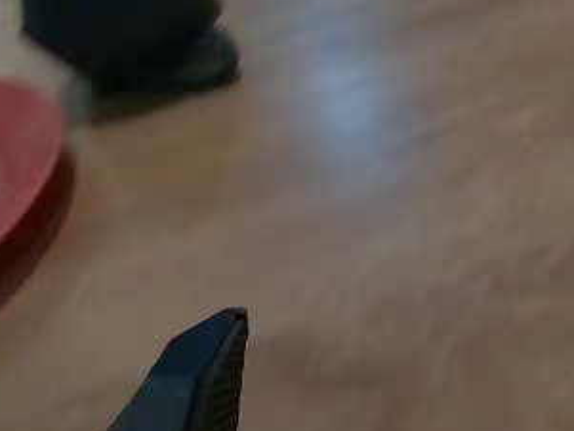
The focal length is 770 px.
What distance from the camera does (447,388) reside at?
18.1 centimetres

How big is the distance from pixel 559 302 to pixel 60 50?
248 millimetres

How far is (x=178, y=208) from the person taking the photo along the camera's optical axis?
0.875 ft

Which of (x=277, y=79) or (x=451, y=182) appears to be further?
(x=277, y=79)

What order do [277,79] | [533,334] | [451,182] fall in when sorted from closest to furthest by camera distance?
[533,334], [451,182], [277,79]

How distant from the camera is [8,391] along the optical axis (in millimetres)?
223

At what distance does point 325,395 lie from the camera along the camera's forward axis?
0.189 meters

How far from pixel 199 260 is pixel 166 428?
6.49 inches

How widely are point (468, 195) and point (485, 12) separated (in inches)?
4.81

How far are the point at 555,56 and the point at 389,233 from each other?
0.107 meters

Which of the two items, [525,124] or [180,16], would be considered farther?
[180,16]

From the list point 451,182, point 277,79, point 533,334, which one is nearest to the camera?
point 533,334

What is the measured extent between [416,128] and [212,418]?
0.642 feet

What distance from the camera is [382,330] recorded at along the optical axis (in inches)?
7.89

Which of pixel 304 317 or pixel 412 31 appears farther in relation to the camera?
pixel 412 31

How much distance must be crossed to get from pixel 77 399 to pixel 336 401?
0.074 metres

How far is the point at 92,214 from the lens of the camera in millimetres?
278

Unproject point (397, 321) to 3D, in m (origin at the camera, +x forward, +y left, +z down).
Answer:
(0.201, -0.029, 0.028)

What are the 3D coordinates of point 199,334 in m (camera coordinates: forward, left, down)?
(0.098, 0.011, 0.015)

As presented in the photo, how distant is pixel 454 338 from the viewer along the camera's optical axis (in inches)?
7.56

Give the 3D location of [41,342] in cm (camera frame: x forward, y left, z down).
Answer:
(23.5, 7.3, 3.8)

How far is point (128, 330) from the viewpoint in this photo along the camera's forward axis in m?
0.229

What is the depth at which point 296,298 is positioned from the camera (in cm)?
21.9
